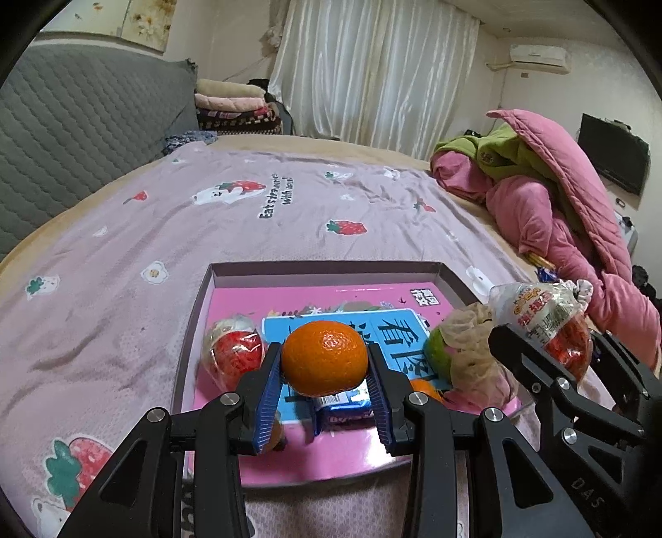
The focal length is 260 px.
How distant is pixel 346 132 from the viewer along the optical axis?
235.0 centimetres

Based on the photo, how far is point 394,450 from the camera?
2.53 inches

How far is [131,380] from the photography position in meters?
0.16

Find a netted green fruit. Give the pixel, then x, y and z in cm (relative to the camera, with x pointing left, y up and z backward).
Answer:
[441,356], at (-10.2, -6.5, -20.6)

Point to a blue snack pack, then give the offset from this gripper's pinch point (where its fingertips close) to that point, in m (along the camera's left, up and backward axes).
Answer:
[346, 408], offset (-0.013, -0.048, -0.025)

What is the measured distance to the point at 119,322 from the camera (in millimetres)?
199

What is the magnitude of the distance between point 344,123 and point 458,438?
2816mm

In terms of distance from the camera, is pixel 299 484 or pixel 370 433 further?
pixel 370 433

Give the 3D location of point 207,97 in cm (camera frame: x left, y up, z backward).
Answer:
(80.5, 125.4, -123.5)

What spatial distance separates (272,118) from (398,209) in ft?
5.11

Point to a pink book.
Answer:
(331, 294)

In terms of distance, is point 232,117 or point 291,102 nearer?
point 232,117

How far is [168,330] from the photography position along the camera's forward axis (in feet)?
0.70

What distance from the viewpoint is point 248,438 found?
2.51 inches

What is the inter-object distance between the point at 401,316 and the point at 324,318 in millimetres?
86

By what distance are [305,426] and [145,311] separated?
201 millimetres

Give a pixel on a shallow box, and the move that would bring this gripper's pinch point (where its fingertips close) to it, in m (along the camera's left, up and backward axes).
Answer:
[195, 327], offset (0.115, -0.003, -0.070)

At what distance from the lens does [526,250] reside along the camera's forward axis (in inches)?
19.27

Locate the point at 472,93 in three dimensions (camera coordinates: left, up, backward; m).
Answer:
(-1.727, 2.263, -2.027)

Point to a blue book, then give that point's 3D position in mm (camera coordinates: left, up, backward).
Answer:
(397, 331), at (-73, -49, -254)

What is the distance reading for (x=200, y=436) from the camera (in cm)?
5.7

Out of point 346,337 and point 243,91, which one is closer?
point 346,337
